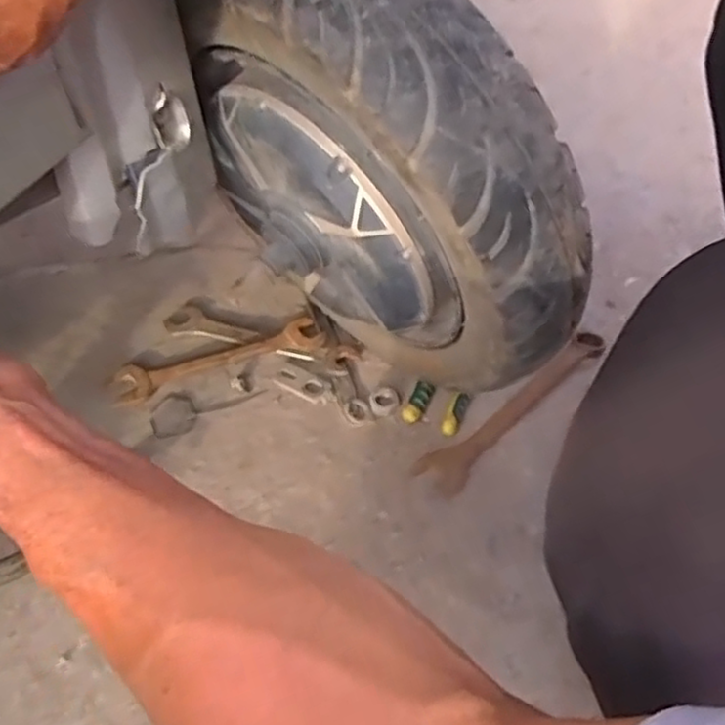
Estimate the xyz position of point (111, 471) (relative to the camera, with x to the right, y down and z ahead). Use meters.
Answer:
(-0.103, 0.045, 0.278)

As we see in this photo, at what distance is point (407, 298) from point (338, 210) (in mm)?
85

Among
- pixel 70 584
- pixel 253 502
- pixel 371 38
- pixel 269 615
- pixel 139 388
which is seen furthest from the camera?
pixel 139 388

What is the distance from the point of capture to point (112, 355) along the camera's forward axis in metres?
0.661

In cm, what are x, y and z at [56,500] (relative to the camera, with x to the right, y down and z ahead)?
(-12.0, 5.4, 26.3)

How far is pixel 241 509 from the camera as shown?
552 millimetres

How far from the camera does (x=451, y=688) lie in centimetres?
21.3

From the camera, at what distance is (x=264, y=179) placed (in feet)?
1.623

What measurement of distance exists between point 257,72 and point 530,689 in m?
0.449

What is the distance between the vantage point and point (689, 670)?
167 mm

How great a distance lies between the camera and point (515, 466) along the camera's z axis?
581 mm

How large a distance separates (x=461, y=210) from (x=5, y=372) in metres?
0.237

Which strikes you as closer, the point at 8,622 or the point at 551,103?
the point at 8,622

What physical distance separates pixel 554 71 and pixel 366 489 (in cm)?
90.7

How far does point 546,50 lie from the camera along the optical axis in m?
1.233

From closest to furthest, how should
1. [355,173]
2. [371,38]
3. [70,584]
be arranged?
[70,584] → [371,38] → [355,173]

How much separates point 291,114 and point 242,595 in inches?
11.73

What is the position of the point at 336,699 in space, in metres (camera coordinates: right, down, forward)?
(-0.008, 0.103, 0.206)

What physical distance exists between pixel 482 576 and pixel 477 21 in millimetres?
377

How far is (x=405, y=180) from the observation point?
37.5 cm

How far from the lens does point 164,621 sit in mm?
230

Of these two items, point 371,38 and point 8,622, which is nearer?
point 371,38

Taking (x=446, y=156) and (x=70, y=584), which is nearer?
(x=70, y=584)
